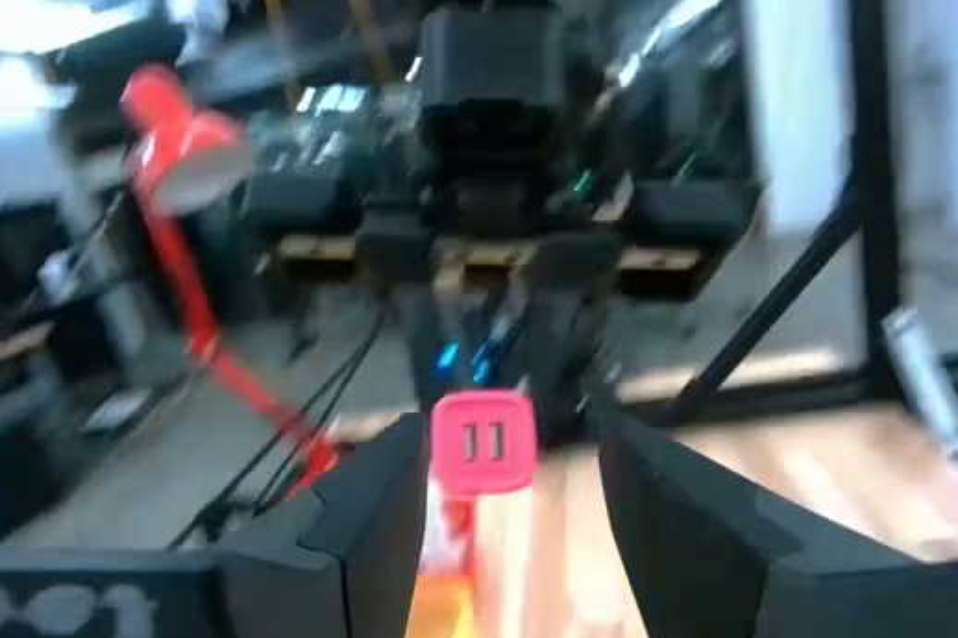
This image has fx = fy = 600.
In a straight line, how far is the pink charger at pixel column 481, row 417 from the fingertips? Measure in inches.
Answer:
3.6 inches
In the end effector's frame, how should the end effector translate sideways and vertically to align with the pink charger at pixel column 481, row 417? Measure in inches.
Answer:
left: 0.2 inches and down: 1.5 inches
